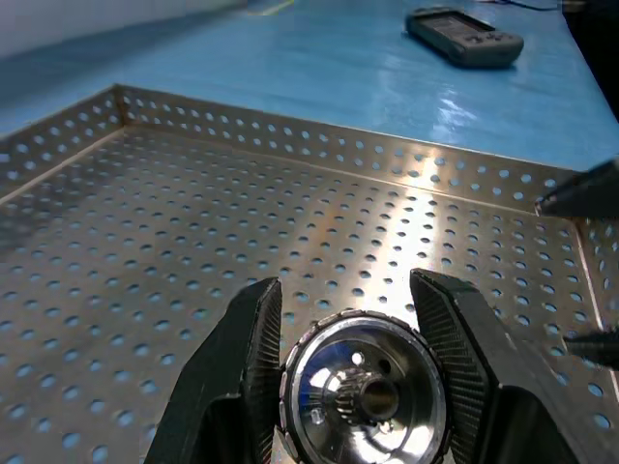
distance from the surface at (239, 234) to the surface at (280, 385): 17.5 cm
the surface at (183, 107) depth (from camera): 32.9 cm
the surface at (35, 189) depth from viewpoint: 27.4 cm
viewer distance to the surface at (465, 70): 48.5 cm
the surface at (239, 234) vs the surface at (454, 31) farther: the surface at (454, 31)
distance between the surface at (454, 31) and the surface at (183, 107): 39.9 cm
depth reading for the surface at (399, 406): 7.6 cm
